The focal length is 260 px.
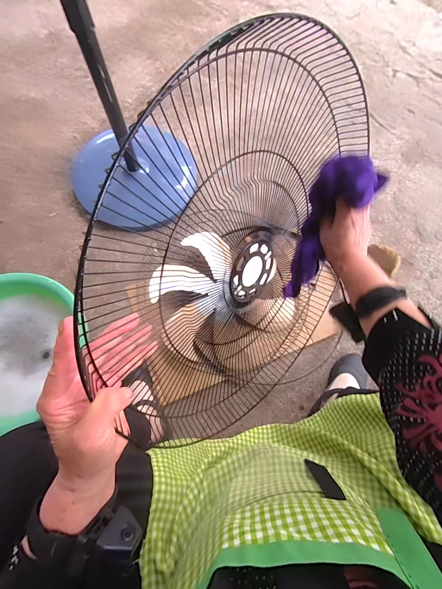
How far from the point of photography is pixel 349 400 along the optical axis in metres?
0.510

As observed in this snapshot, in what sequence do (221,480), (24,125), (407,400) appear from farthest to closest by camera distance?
(24,125)
(221,480)
(407,400)

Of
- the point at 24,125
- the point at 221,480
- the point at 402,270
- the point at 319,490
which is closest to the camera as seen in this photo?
the point at 319,490

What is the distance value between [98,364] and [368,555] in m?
0.253

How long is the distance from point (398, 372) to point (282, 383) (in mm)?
481

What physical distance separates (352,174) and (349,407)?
41.9 centimetres

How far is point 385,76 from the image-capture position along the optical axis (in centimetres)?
109.8

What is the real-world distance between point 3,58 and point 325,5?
57.90 inches

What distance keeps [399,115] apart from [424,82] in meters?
0.254

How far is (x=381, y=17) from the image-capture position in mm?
1210

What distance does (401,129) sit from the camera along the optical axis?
101.9 cm

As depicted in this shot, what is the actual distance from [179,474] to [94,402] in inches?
10.66

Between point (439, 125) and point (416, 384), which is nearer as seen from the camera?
point (416, 384)

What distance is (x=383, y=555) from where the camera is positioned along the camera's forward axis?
0.597 feet

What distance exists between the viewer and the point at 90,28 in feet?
1.640

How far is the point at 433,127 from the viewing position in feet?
3.386

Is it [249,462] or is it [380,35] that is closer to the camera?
[249,462]

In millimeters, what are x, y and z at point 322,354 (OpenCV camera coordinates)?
(307, 182, 770)

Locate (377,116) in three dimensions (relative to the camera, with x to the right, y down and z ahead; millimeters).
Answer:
(627, -713, 1019)

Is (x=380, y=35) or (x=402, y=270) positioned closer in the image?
(x=402, y=270)

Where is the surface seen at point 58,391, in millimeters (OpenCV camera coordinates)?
(-127, 75, 199)

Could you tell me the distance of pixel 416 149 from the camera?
1001mm

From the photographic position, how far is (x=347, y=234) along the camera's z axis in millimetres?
380
